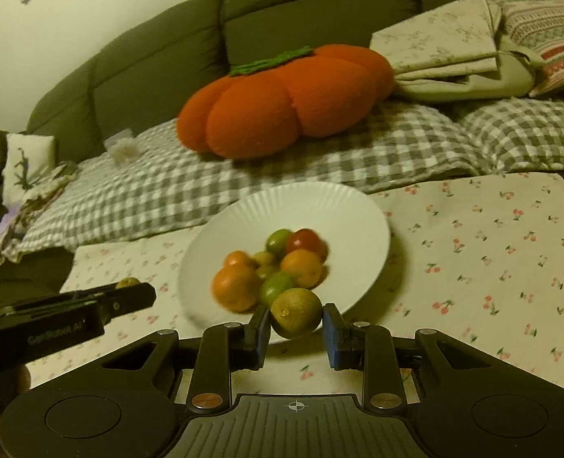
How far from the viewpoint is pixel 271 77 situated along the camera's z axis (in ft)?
1.233

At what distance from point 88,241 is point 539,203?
0.697 metres

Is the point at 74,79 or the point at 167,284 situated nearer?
the point at 167,284

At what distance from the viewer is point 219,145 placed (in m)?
0.385

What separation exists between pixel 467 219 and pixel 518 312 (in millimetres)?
124

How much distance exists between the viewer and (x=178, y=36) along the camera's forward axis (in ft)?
2.609

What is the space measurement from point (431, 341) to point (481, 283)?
7.59 inches

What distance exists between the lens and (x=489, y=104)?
0.393 meters

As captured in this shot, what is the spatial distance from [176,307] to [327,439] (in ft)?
0.983

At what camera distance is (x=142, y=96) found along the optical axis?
0.877 m

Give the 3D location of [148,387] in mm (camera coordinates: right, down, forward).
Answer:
(-30, 35, 57)

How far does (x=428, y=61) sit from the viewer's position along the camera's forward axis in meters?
0.424

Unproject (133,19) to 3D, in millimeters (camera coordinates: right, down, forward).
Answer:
(-597, -831, 890)

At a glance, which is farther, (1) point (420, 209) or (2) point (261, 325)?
(1) point (420, 209)

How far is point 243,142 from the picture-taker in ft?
1.219

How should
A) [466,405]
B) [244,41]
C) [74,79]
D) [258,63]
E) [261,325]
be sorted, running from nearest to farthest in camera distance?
1. [466,405]
2. [261,325]
3. [258,63]
4. [244,41]
5. [74,79]

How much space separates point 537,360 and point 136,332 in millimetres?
386

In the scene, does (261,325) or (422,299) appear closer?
(261,325)

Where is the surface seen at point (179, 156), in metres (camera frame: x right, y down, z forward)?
(-0.182, -0.129, 0.507)

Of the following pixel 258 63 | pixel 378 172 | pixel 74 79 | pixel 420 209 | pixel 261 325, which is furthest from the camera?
pixel 74 79

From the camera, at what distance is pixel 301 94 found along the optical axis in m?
0.351

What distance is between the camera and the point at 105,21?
0.893m

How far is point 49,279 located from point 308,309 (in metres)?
0.837
